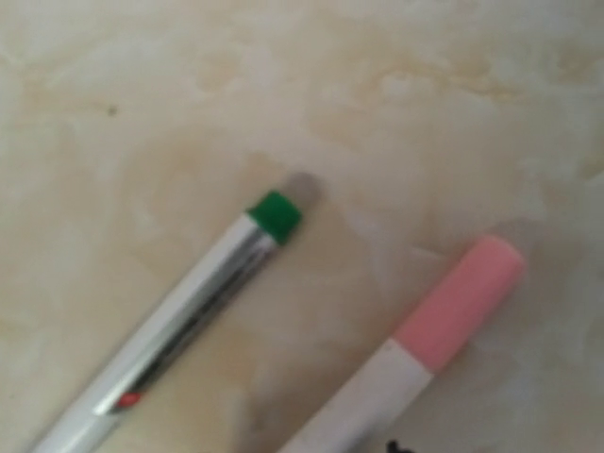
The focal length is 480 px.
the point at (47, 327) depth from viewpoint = 10.1 cm
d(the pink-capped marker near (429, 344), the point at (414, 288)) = 1.3 cm
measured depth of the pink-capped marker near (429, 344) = 9.9 cm
